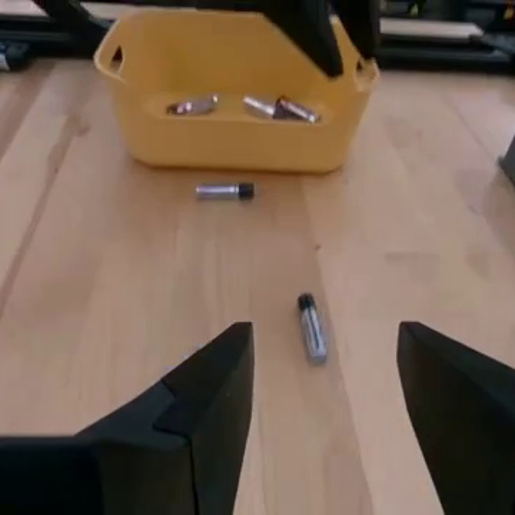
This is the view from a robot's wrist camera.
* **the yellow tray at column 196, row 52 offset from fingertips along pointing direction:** 35.6 cm
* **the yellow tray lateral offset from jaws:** left: 8.9 cm
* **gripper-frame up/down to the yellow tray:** up: 8.5 cm
